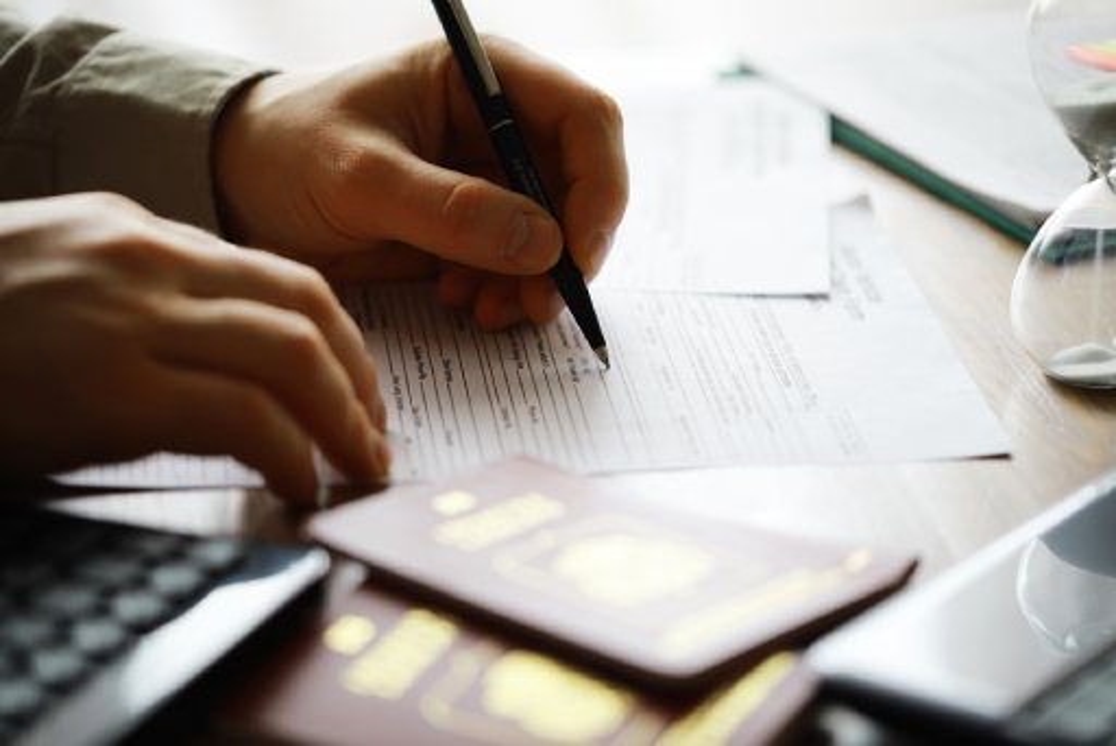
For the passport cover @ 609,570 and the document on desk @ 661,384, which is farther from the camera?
The document on desk.
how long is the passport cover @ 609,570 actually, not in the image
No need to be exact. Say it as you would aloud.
One hundred twenty-seven millimetres.
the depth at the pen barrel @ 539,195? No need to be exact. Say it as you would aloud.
Six hundred nine millimetres.
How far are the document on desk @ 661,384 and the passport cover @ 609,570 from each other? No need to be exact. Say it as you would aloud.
One hundred sixteen millimetres.
